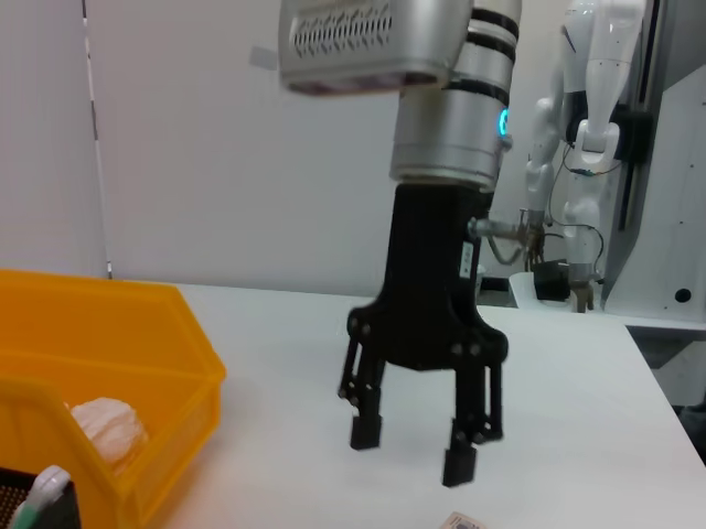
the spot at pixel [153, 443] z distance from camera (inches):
14.9
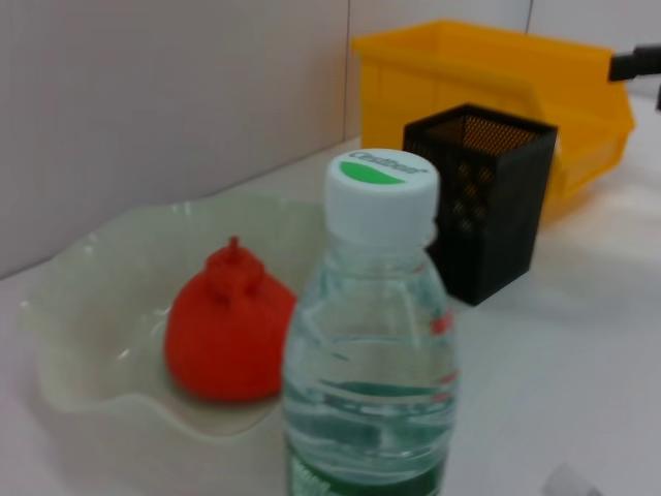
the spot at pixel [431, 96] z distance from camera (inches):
21.1
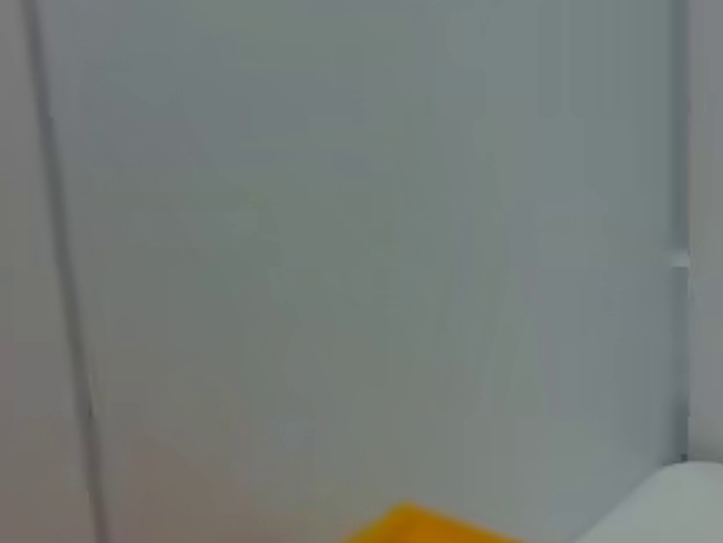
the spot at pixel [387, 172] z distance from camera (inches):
20.9
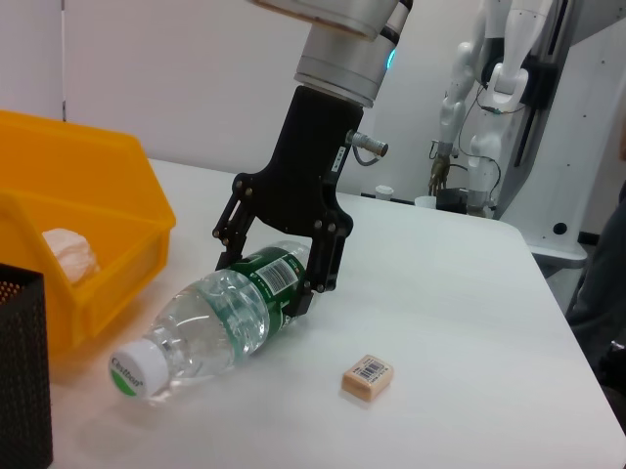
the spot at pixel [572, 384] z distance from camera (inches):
17.2
